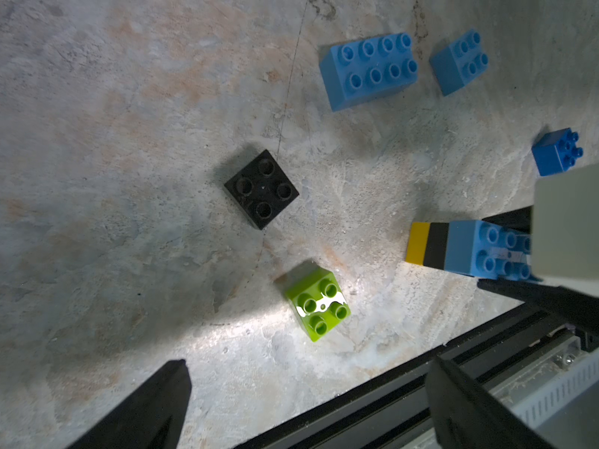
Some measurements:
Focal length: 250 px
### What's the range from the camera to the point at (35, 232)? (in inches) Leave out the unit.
5.1

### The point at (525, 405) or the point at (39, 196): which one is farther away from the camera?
point at (525, 405)

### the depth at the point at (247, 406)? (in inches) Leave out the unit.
6.5

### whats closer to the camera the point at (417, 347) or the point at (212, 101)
point at (212, 101)

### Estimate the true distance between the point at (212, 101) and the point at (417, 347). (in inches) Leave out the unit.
9.2

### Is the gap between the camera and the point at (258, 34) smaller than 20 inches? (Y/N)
Y.

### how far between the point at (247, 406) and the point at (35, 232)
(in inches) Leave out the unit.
5.9

